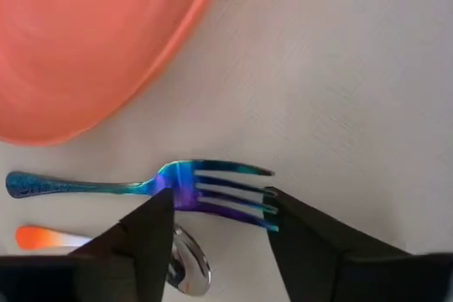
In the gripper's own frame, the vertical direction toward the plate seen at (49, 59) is up.
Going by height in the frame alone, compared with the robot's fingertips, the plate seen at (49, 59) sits higher.
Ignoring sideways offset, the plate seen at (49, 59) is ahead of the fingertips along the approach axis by 7 centimetres.
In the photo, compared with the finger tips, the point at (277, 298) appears lower.
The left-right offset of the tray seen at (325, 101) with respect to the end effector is 4 centimetres right.
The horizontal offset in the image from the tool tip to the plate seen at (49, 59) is 10 centimetres left.
